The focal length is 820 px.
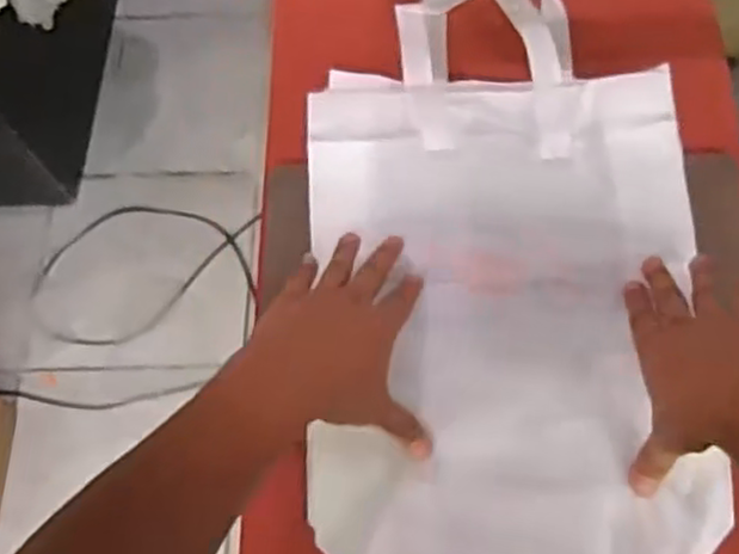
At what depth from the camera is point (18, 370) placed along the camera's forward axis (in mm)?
1539

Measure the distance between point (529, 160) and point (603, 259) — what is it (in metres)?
0.098

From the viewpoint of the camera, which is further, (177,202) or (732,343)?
(177,202)

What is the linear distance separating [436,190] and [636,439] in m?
0.241

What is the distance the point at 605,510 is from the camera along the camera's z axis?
551mm

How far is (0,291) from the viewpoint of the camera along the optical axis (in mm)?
1567

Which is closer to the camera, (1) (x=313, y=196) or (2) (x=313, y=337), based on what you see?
(2) (x=313, y=337)

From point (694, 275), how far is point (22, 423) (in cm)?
130.6

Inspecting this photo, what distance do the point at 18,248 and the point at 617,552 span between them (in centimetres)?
135.0

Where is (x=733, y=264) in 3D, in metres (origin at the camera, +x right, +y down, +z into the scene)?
(0.280, -0.010, 0.608)

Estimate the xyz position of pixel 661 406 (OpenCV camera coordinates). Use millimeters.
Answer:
(191, 84, 519)

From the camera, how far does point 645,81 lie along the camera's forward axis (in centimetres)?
67.4

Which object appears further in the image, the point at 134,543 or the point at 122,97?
the point at 122,97

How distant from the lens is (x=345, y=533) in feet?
1.820

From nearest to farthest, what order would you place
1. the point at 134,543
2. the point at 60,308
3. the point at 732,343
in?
1. the point at 134,543
2. the point at 732,343
3. the point at 60,308

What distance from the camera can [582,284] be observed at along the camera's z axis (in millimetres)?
620

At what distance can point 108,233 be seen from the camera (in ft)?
5.284

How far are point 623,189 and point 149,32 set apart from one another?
1.472 m

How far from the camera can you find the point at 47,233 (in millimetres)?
1600

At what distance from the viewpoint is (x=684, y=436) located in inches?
19.72

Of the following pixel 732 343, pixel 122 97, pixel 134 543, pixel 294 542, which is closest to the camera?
pixel 134 543

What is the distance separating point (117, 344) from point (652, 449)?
49.02 inches

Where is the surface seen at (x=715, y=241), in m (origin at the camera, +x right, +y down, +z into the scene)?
(0.270, -0.028, 0.618)
